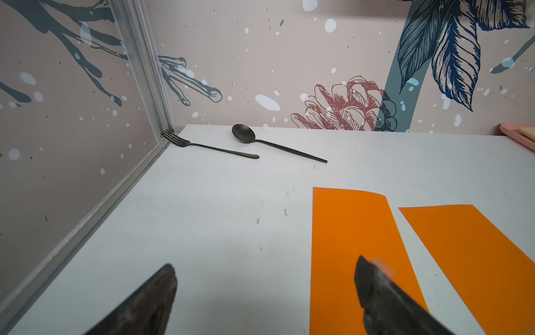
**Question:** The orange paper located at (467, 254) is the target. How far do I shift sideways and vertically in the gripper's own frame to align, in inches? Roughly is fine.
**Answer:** Move 9 inches to the right and 4 inches down.

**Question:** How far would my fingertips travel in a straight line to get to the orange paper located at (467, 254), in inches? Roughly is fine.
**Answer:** Estimated at 10 inches.

